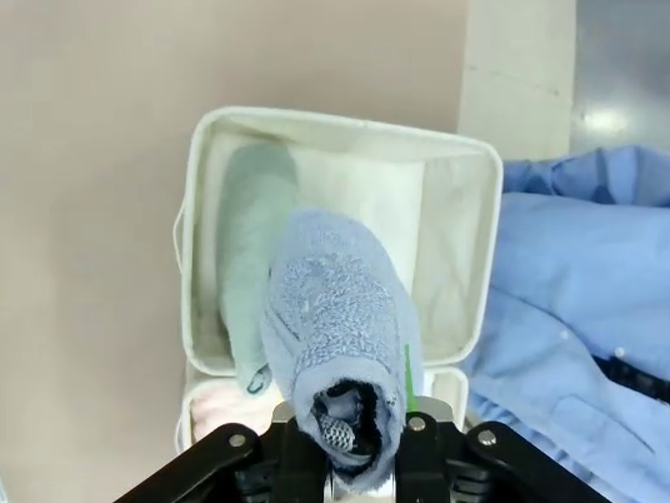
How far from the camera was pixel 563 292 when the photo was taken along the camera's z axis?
50.5 cm

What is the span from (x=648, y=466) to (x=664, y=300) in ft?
0.634

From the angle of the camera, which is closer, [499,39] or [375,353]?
[375,353]

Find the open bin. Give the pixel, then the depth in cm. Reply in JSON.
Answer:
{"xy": [464, 253], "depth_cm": 46.3}

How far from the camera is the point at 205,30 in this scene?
1.419ft

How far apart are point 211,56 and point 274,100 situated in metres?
0.084

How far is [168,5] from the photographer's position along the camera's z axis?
41.4 cm

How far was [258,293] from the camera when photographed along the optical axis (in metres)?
0.349

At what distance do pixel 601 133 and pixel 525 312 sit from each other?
1.573 m

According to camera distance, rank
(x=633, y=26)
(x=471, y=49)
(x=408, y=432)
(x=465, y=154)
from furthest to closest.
(x=633, y=26) > (x=471, y=49) > (x=465, y=154) > (x=408, y=432)

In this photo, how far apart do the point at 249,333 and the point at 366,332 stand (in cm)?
22.7

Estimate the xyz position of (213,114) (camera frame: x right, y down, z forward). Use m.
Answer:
(-0.093, -0.103, 0.325)

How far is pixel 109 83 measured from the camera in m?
0.415

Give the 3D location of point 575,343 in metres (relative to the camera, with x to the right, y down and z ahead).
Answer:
(0.290, 0.112, 0.489)

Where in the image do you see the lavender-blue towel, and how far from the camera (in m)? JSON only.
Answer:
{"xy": [338, 329], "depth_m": 0.112}

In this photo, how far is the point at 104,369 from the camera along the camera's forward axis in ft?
1.544

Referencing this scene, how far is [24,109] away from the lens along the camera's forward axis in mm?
392

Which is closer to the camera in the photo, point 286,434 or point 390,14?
point 286,434

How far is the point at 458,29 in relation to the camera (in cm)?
50.8
